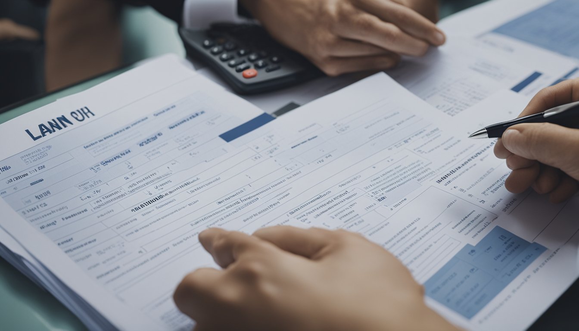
Prompt: The black calculator is how far from the camera in inches? Tell me briefly.
Response: Approximately 22.6 inches.

Prompt: What distance is the spot at pixel (41, 205) from the camera at in inches? Tell me briefly.
Response: That's 17.5 inches.

Prompt: Tell me the distance from the camera to the spot at pixel (363, 209). Report lengths in inches. Tell me briefly.
Response: I'd estimate 17.6 inches.

Prompt: Report the depth value at the spot at pixel (316, 136). Report lengths in inches. Tell me briefly.
Response: 19.8 inches.

Prompt: depth from camera for the spot at pixel (334, 120)
Report lengths in inches. Tell me briefly.
Response: Estimated at 20.4 inches.

Prompt: How far off is the black calculator at (247, 57) from the spot at pixel (41, 205) in inches? Tell me briefly.
Response: About 8.5 inches.

